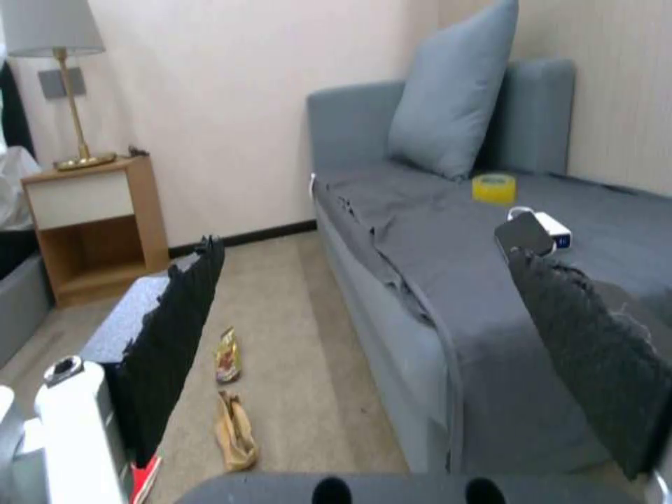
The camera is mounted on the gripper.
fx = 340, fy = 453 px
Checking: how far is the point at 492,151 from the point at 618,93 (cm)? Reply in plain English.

The 3D distance between the point at 492,151 and the point at 618,93 comes to 39.6 centimetres.

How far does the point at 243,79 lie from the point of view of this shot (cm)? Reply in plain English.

The distance between the lens and the point at 243,79 is 175.6 centimetres.

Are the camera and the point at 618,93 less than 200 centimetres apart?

yes

